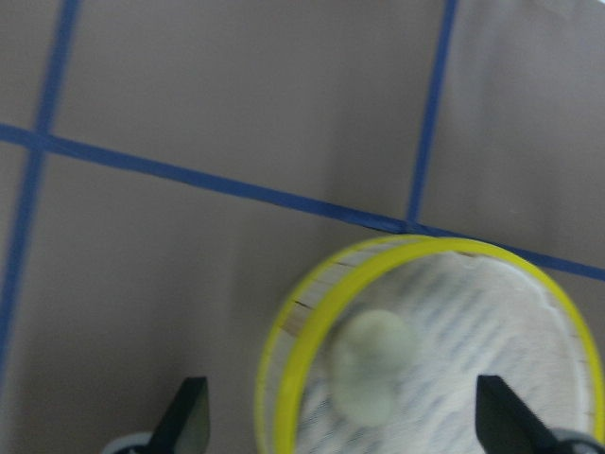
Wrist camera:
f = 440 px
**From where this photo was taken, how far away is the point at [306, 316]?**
23.8 cm

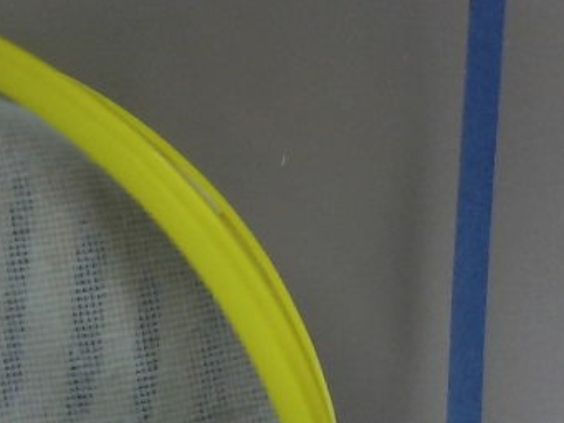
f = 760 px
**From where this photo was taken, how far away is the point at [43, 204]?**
15.7 cm

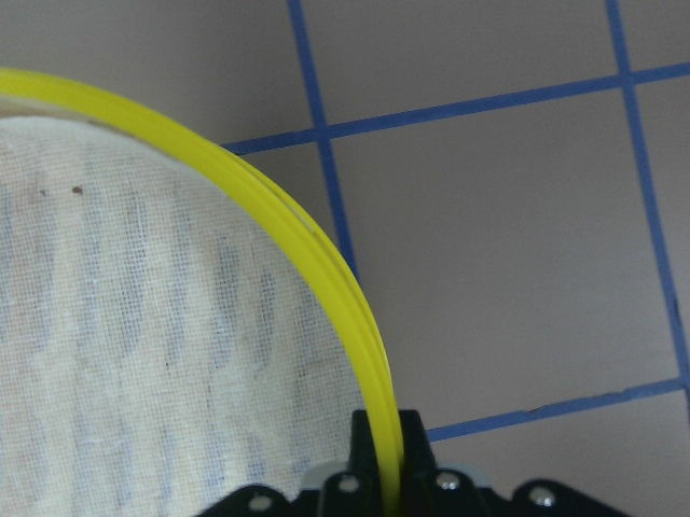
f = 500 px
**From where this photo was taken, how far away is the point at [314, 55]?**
37.1 cm

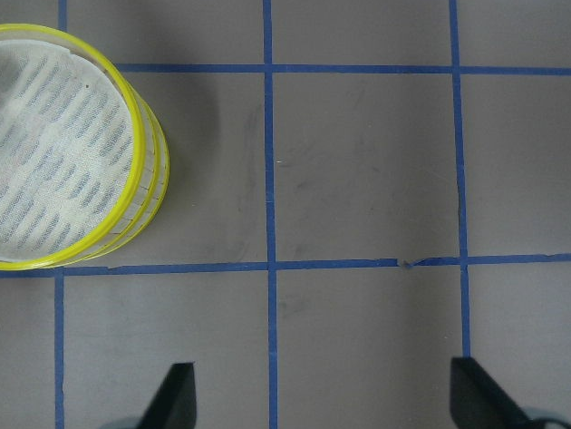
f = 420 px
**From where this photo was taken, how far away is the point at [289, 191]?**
50.5 cm

